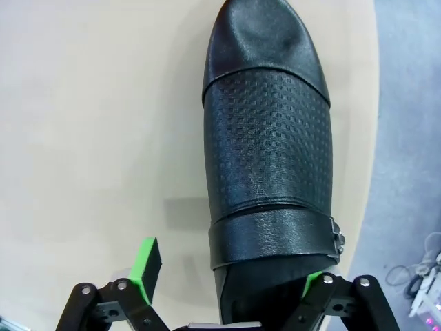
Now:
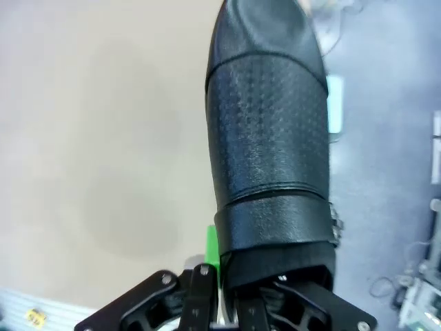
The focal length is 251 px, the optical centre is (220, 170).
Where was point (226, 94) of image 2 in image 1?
moved
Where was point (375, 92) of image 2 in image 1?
[408, 68]
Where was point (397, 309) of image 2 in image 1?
[411, 299]
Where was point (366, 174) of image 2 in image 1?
[394, 157]
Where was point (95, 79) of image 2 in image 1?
[36, 72]
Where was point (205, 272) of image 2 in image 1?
on the gripper
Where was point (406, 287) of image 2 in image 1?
[421, 277]
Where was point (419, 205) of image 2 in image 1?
out of view
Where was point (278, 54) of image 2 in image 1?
moved
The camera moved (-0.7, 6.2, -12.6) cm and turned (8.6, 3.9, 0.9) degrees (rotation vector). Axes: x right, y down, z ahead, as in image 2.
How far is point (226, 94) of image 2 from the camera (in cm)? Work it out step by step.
Match in image 1: it moved, so can't triangulate
Depth ≈ 13.0 cm
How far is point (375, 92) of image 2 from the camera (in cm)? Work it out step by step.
Match in image 1: (408, 68)
Lens distortion: too large to triangulate
Depth ≈ 125.8 cm
